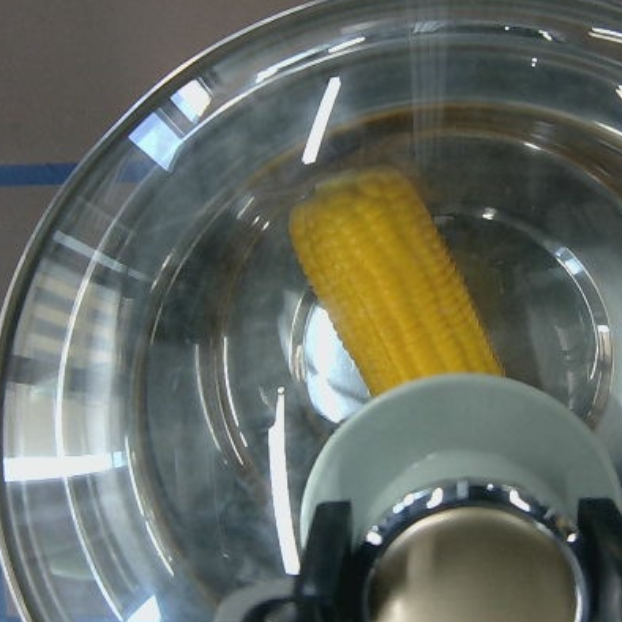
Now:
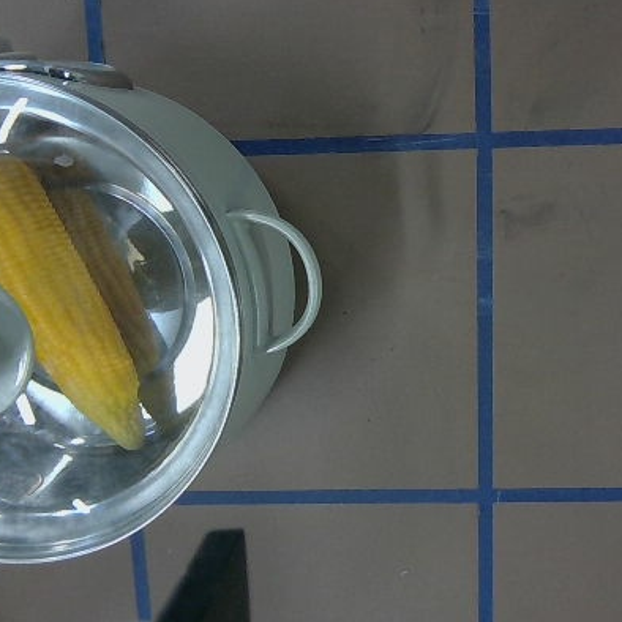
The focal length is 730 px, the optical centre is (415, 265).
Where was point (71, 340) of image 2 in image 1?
hidden
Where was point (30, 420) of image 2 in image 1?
hidden
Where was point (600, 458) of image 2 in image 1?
out of view
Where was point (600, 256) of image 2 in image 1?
out of view
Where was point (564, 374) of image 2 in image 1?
out of view
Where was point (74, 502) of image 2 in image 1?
out of view
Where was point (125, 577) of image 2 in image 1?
out of view
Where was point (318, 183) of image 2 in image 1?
out of view
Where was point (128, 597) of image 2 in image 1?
out of view
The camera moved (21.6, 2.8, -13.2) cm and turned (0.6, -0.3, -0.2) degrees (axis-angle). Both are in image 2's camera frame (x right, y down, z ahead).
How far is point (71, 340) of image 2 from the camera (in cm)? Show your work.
In image 1: hidden, so can't triangulate
Depth ≈ 38.3 cm
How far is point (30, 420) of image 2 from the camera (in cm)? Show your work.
In image 1: hidden, so can't triangulate
Depth ≈ 38.7 cm
